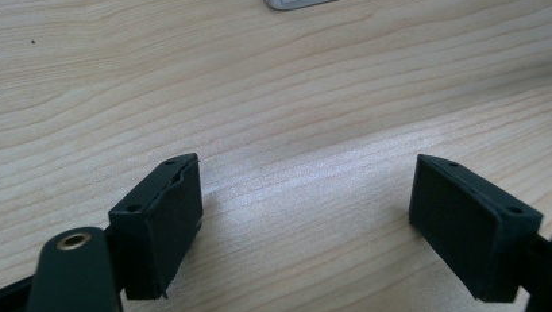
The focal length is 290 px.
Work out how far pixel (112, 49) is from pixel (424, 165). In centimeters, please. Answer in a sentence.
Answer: Between pixel (112, 49) and pixel (424, 165), the distance is 15.0 cm.
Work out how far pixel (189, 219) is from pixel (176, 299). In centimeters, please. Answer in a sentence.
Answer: Between pixel (189, 219) and pixel (176, 299), the distance is 3.0 cm.
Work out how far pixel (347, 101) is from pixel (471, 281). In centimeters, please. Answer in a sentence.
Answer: Between pixel (347, 101) and pixel (471, 281), the distance is 8.3 cm.
